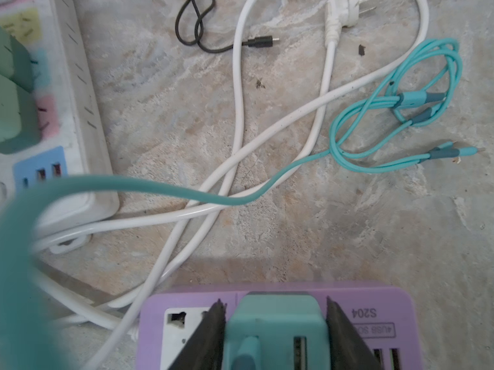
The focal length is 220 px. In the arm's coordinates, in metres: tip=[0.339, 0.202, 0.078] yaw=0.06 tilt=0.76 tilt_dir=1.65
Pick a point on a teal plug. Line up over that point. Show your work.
Teal plug: pixel (275, 321)
Spot straight below the gripper: (272, 316)
Offset right in the image: about 0.002 m
Offset up in the image: about 0.001 m
Image right, in the arm's axes = (cos(yaw), sin(yaw)) = (cos(0.06), sin(0.06)) = (0.998, 0.060)
Image up, in the arm's axes = (-sin(yaw), cos(yaw)) = (-0.060, 0.998)
Move = offset right * image right + offset up * image up = 0.002 * (0.998, 0.060) + 0.001 * (-0.060, 0.998) = (0.002, 0.001) m
Goal = tip + move = (0.339, 0.202) + (0.002, 0.001) = (0.341, 0.203) m
Length of the move = sqrt(0.002^2 + 0.001^2) = 0.002 m
Lined up before moving (within 0.02 m)? 0.002 < 0.02, so yes
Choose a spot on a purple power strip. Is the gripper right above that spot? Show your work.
Purple power strip: pixel (378, 304)
Spot straight below the gripper: (272, 316)
Offset right in the image: about 0.062 m
Offset up in the image: about -0.002 m
Image right, in the arm's axes = (cos(yaw), sin(yaw)) = (cos(0.06), sin(0.06)) = (0.998, 0.060)
Image up, in the arm's axes = (-sin(yaw), cos(yaw)) = (-0.060, 0.998)
Move = offset right * image right + offset up * image up = 0.062 * (0.998, 0.060) + (-0.002) * (-0.060, 0.998) = (0.062, 0.002) m
Goal = tip + move = (0.339, 0.202) + (0.062, 0.002) = (0.401, 0.204) m
Length of the move = sqrt(0.062^2 + 0.002^2) = 0.062 m
Lined up (within 0.02 m)? 0.062 >= 0.02, so no
